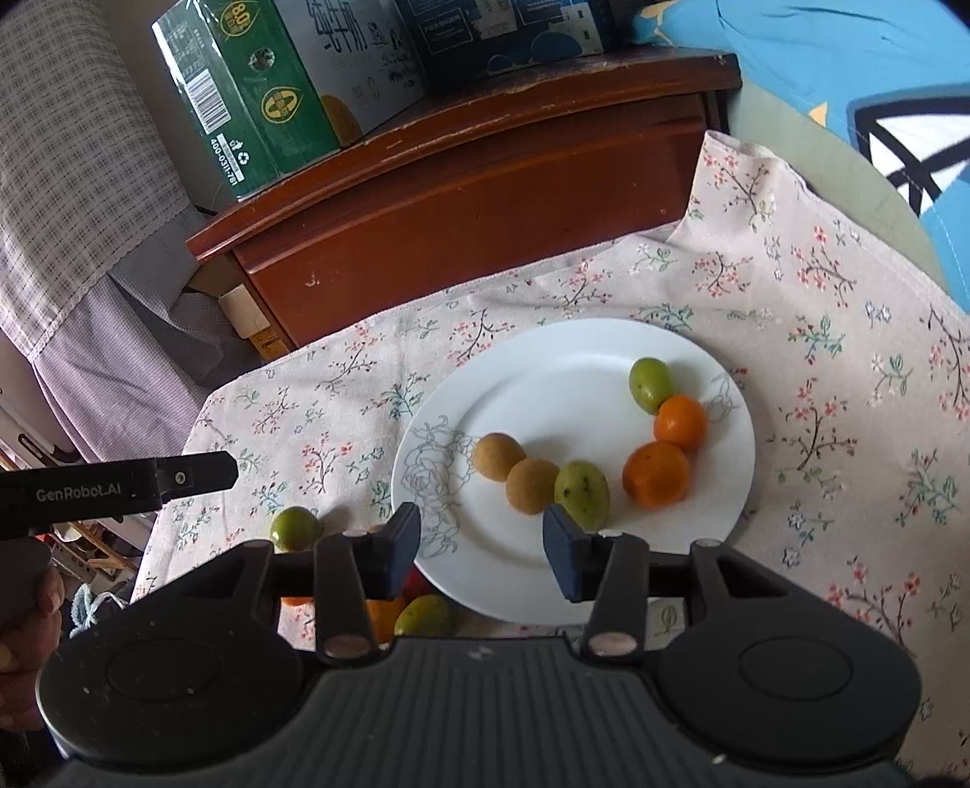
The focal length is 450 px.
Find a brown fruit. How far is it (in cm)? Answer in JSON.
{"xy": [530, 485], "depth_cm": 21.9}
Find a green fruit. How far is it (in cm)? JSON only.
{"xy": [581, 482], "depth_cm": 19.7}
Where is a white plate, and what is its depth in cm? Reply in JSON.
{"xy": [553, 387], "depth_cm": 29.0}
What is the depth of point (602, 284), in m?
0.353
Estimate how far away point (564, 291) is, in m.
0.364
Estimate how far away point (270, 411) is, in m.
0.401
